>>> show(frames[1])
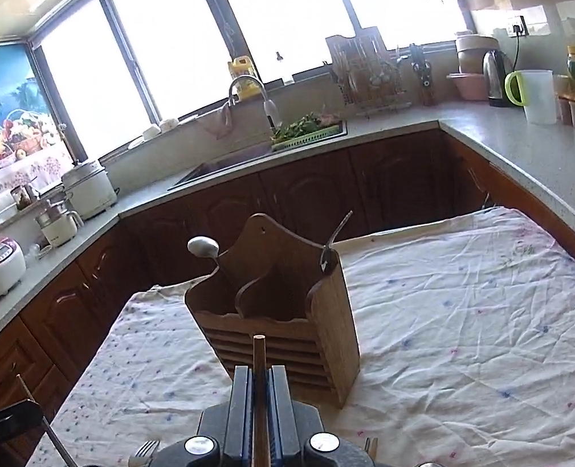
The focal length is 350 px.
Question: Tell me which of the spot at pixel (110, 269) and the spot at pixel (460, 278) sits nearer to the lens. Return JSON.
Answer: {"estimate": "spot at pixel (460, 278)"}

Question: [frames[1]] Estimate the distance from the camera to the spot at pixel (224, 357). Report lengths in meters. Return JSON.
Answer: {"estimate_m": 0.367}

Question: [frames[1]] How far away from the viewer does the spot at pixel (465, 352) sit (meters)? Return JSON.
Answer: {"estimate_m": 0.325}

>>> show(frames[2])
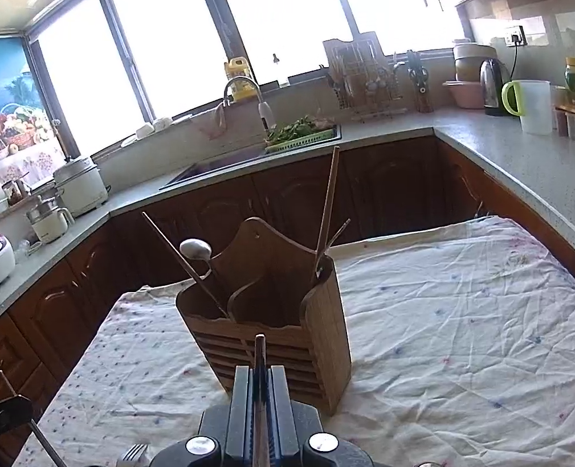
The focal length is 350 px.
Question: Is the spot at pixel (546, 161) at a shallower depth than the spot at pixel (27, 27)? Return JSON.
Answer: {"estimate": true}

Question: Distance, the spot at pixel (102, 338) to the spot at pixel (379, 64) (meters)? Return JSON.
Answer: {"estimate_m": 1.498}

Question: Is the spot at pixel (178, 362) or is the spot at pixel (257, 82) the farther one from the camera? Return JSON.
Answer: {"estimate": "spot at pixel (257, 82)"}

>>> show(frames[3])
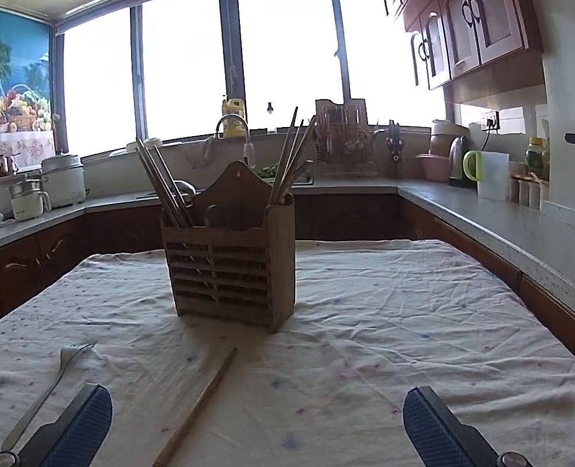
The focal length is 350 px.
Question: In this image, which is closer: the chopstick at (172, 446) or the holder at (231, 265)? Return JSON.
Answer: {"estimate": "chopstick"}

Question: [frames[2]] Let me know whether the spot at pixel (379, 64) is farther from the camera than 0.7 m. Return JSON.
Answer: {"estimate": true}

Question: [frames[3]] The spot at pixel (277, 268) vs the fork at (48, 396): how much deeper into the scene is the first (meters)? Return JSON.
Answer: {"estimate_m": 0.124}

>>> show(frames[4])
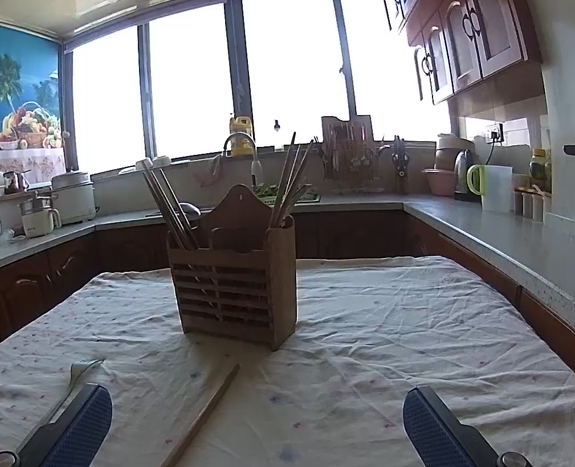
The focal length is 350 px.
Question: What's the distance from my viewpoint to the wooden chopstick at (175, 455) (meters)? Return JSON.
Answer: {"estimate_m": 0.212}

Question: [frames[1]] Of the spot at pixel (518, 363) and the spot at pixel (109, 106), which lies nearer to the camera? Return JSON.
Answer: {"estimate": "spot at pixel (518, 363)"}

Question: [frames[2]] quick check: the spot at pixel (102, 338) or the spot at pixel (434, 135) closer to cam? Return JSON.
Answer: {"estimate": "spot at pixel (102, 338)"}

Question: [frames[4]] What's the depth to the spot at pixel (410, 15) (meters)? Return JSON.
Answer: {"estimate_m": 1.367}

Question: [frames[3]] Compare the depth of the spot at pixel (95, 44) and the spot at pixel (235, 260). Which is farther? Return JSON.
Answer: {"estimate": "spot at pixel (95, 44)"}

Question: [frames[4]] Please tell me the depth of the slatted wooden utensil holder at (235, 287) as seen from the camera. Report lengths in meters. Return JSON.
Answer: {"estimate_m": 0.394}

